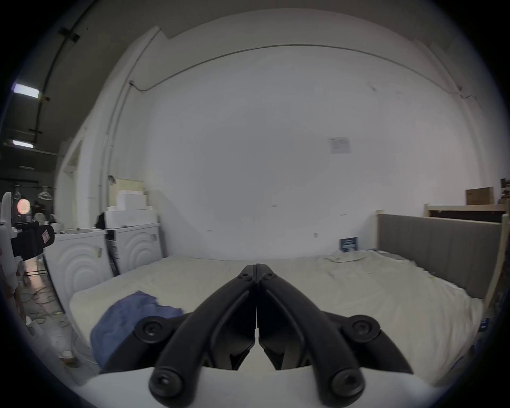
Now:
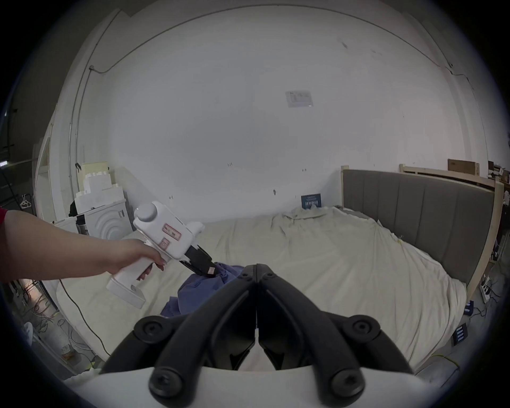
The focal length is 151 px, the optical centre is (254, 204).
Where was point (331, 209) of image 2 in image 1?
[368, 252]
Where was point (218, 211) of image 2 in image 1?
[258, 249]
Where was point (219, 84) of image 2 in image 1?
[266, 125]
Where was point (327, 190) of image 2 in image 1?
[363, 234]
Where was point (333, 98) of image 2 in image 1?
[368, 144]
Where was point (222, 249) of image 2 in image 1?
hidden
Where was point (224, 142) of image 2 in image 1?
[270, 183]
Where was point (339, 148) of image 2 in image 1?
[374, 193]
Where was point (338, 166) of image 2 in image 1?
[372, 211]
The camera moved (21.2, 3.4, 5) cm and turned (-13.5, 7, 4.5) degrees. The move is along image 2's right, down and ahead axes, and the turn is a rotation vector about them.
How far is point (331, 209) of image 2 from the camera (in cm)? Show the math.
Same point in image 1: (368, 252)
Lens distortion: too large to triangulate
Depth ≈ 100.7 cm
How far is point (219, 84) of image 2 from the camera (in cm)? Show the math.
Same point in image 1: (266, 125)
Lens distortion: too large to triangulate
Depth ≈ 106.6 cm
